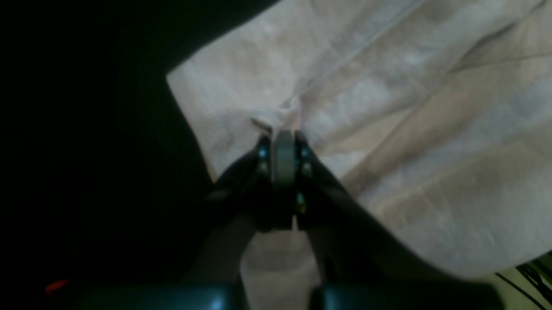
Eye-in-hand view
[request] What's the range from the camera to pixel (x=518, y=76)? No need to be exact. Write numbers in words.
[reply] Five inches
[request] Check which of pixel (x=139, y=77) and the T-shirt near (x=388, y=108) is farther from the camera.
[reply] Pixel (x=139, y=77)
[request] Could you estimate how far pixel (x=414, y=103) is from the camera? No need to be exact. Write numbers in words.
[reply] Five inches
